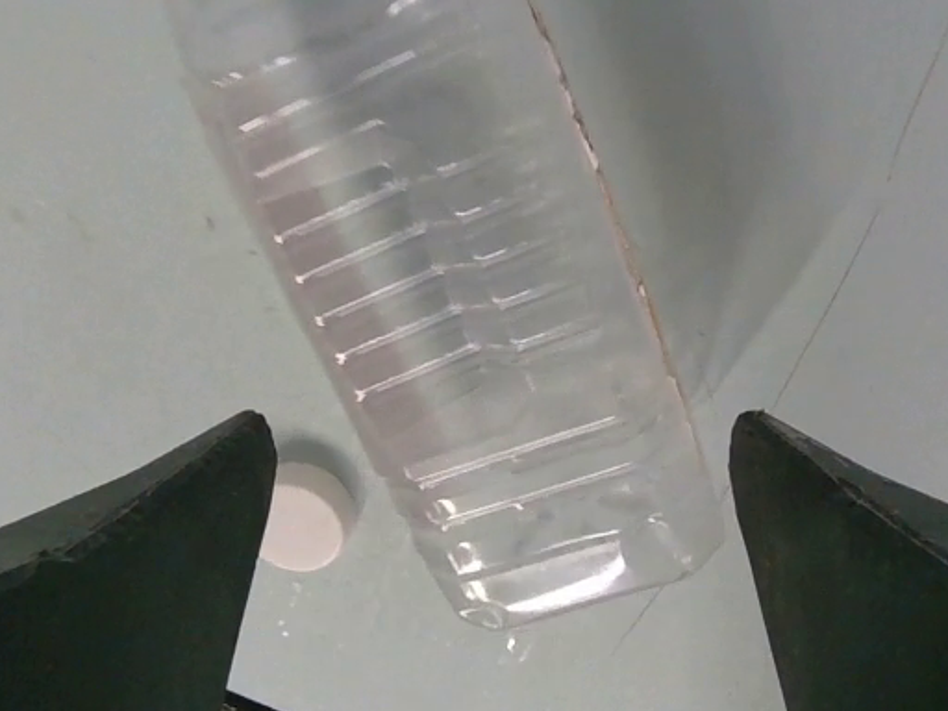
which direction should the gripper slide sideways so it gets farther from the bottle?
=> Right
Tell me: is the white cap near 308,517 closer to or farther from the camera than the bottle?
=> Farther
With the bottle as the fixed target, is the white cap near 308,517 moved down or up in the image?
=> Up
